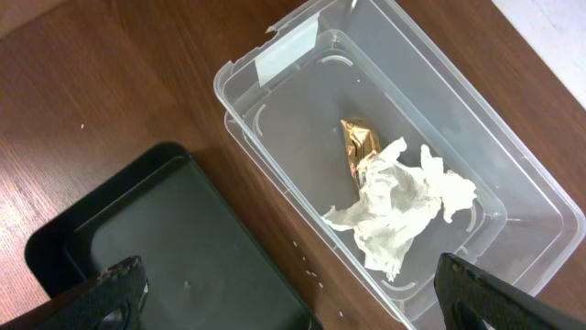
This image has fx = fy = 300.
| the shallow black tray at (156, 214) distance along gripper axis | 8.1 inches |
| fingertip distance (the gold wrapper) | 10.1 inches |
| the shallow black tray horizontal side vs hand | left |
